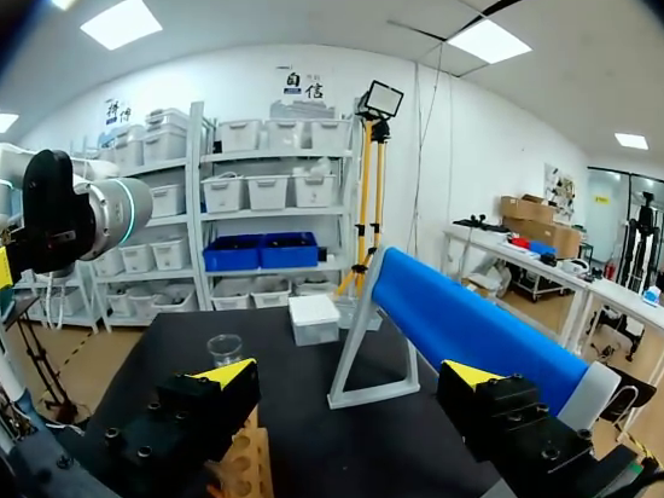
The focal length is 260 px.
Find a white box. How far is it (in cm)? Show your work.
Location: (314, 318)
Edge pixels: (291, 322), (339, 315)
Size in the image = sqrt((339 - 291)^2 + (322 - 315)^2) = 49 px
Actual size ≈ 10.7 cm
Depth = focal length * actual size / size in the image = 260 * 10.7 / 49 = 56.8 cm
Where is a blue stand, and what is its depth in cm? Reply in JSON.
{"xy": [478, 324], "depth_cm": 15.9}
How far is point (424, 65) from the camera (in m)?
2.03
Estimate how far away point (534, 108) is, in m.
2.32
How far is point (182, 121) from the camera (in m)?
1.40
